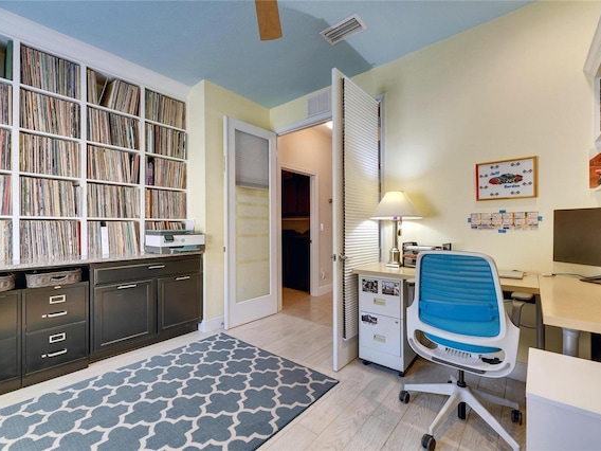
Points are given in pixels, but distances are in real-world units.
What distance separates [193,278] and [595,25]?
3848 mm

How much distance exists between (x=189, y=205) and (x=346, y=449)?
2.77 metres

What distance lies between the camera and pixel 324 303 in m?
4.07

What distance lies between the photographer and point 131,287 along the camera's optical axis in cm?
249

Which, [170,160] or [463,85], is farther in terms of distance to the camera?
[170,160]

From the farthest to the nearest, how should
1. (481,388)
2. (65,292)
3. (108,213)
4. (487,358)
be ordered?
(108,213) > (65,292) > (481,388) > (487,358)

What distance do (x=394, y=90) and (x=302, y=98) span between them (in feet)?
3.97

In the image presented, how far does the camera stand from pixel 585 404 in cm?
69

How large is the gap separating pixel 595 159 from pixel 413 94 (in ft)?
4.70

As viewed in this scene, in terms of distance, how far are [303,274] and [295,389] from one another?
2.99m

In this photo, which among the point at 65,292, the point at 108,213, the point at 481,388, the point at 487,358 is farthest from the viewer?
the point at 108,213

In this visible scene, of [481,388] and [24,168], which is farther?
[24,168]

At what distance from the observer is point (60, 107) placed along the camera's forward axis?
242cm

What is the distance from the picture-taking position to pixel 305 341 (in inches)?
105

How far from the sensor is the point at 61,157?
2427 millimetres

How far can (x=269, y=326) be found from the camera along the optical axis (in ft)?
10.2

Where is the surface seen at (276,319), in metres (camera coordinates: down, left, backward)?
(1.17, 0.29, -3.35)

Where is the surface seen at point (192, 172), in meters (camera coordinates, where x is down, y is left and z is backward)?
(-0.62, 1.25, -3.16)

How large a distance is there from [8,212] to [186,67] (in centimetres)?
196

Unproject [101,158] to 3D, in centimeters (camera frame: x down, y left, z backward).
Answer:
(-64, 190, -264)

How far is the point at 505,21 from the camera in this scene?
2.00 metres

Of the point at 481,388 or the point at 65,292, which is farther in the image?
the point at 65,292

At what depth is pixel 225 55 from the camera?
2.56 metres
